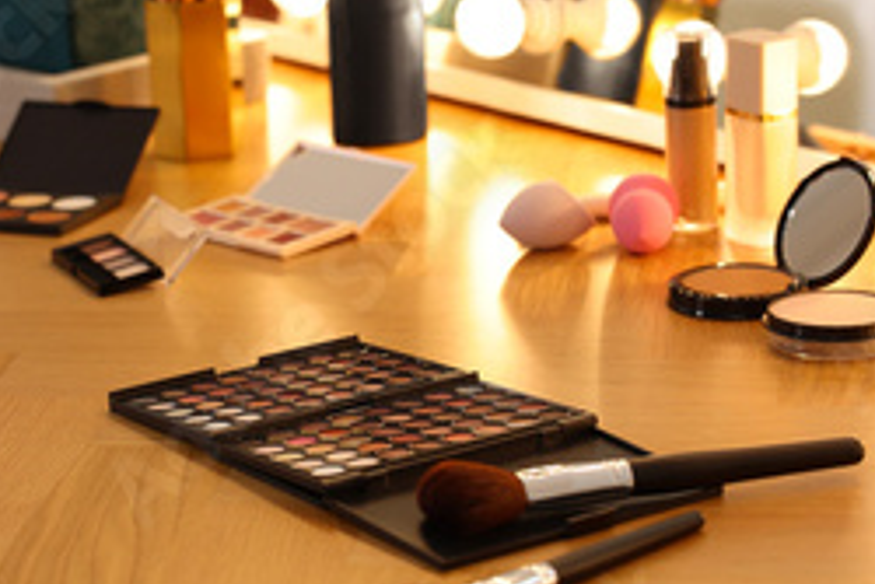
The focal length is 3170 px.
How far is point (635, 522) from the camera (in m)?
1.395
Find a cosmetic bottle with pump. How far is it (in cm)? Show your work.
Pixel: (761, 131)
Opposite edges: (754, 246), (764, 29)
Size in the image = √((764 - 754)² + (246 - 29)²) = 217 px
True size ≈ 11.9 cm
Depth = focal length · true size / size in the image = 3170 · 11.9 / 217 = 173.8 cm
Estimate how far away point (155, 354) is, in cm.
161.1
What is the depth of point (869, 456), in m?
1.456
